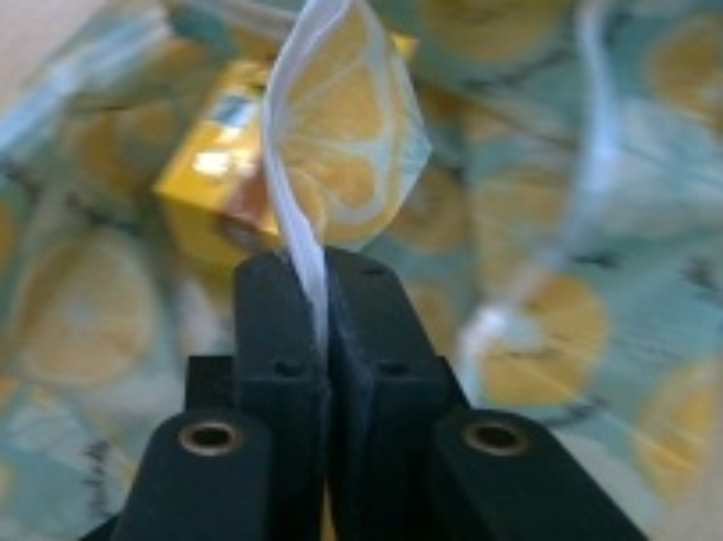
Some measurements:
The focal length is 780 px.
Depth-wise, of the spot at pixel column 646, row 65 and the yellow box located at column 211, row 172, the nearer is the yellow box located at column 211, row 172.
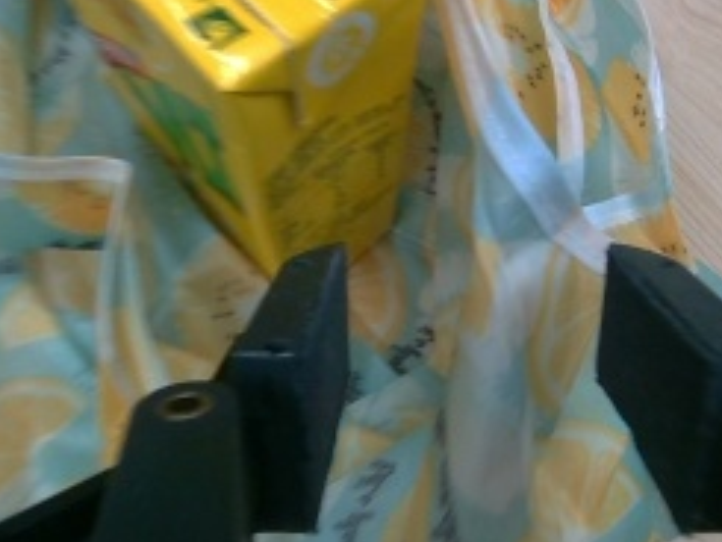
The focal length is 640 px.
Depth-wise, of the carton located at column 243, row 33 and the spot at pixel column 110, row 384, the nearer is the carton located at column 243, row 33.
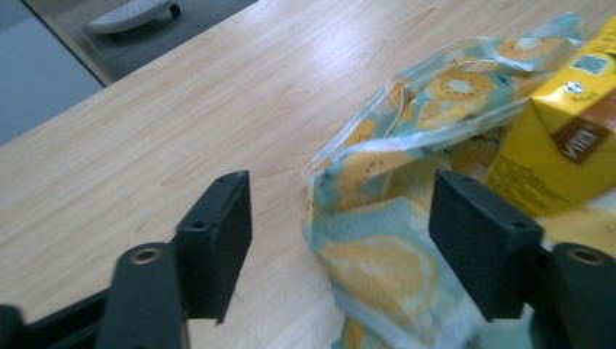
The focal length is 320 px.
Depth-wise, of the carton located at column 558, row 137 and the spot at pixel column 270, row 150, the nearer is the carton located at column 558, row 137.
